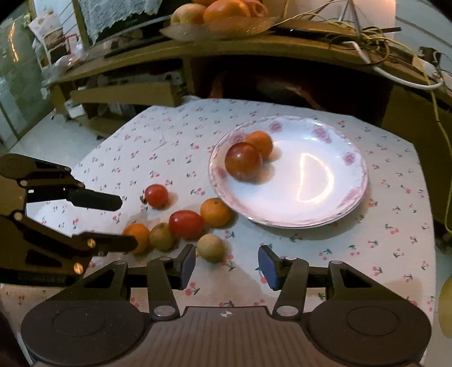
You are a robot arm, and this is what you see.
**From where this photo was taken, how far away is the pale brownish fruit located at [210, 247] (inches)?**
7.3 inches.

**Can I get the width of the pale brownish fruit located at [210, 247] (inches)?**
1.1 inches.

